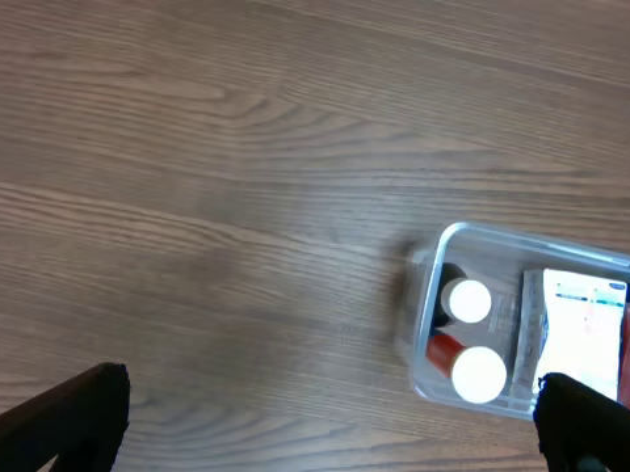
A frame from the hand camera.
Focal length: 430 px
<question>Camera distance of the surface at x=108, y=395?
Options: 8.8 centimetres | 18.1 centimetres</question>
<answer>8.8 centimetres</answer>
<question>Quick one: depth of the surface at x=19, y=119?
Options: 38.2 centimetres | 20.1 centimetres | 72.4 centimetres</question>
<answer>38.2 centimetres</answer>
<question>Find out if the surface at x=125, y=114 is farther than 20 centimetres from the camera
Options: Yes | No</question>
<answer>Yes</answer>
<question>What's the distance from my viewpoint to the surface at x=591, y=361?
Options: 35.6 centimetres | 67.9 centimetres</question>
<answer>35.6 centimetres</answer>
